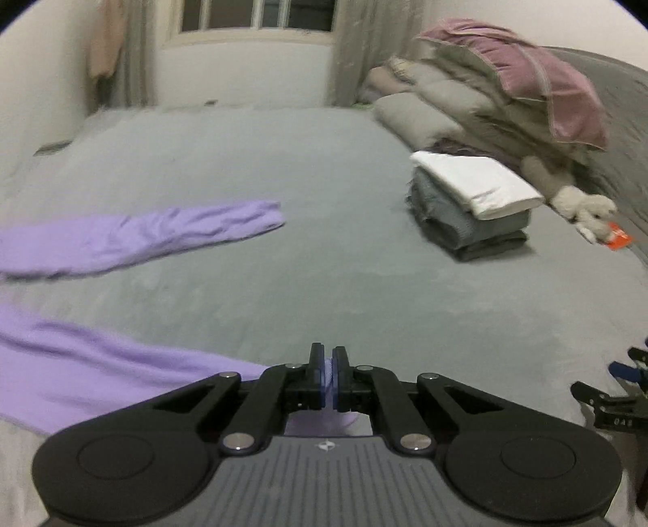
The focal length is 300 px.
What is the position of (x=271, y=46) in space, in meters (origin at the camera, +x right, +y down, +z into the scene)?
(-0.433, -1.851, 1.817)

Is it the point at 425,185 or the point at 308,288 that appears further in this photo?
the point at 425,185

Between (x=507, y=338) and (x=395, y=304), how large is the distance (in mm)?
129

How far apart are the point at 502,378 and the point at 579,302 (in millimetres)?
258

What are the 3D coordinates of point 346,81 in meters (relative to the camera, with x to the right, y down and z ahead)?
(0.152, -1.558, 1.975)

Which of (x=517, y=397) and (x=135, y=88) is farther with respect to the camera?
(x=135, y=88)

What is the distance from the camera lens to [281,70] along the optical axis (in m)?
1.963

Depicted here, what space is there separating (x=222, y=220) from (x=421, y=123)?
0.658m

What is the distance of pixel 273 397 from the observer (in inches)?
2.97

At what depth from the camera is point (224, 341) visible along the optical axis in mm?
229

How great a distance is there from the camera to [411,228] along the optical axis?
413 millimetres

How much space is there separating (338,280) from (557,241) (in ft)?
1.628

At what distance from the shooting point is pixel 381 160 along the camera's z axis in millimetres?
652

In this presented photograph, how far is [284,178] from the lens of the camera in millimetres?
490

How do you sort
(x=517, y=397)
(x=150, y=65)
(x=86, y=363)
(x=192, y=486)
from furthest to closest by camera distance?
1. (x=150, y=65)
2. (x=517, y=397)
3. (x=86, y=363)
4. (x=192, y=486)

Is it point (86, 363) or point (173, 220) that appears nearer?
point (86, 363)

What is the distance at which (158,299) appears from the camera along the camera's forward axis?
0.251 meters

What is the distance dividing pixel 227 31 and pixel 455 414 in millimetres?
2680

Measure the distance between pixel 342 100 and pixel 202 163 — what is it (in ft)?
6.544

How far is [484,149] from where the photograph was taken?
69.1cm

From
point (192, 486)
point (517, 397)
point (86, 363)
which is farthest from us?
point (517, 397)

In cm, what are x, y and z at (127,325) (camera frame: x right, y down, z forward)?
(-17.5, 3.9, 22.2)

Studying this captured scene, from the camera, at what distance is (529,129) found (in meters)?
0.578
